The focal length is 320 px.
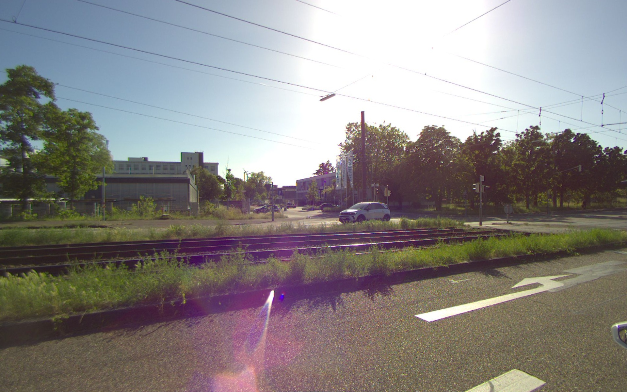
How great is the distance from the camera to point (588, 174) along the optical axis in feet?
217

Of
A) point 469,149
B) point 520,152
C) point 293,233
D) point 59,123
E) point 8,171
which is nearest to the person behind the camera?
point 293,233

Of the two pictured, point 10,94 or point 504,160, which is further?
point 504,160

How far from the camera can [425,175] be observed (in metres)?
44.9

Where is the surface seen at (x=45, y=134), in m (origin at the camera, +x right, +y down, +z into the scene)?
(-17.86, -4.07, 21.26)

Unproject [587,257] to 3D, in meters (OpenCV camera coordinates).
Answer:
(7.31, 1.53, 8.64)

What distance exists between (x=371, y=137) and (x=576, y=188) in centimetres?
4225

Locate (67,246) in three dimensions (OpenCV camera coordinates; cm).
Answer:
(-701, 130, 908)

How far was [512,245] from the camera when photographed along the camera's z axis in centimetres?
860

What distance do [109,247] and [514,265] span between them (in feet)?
35.8

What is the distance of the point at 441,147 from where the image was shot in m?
46.7

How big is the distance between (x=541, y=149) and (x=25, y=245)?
61618 millimetres

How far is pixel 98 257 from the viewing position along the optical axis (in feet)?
24.5

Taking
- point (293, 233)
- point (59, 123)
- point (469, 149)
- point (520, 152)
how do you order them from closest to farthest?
1. point (293, 233)
2. point (59, 123)
3. point (469, 149)
4. point (520, 152)

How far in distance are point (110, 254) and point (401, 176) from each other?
147ft

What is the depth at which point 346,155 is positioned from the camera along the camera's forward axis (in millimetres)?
55378

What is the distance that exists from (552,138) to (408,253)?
6962 cm

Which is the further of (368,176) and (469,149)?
(368,176)

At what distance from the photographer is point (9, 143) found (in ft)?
72.4

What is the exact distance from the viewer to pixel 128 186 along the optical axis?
41.9 metres

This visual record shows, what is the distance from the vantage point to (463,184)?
46.3m

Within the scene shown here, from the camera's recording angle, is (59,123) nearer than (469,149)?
Yes

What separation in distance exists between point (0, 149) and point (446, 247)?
94.5 ft
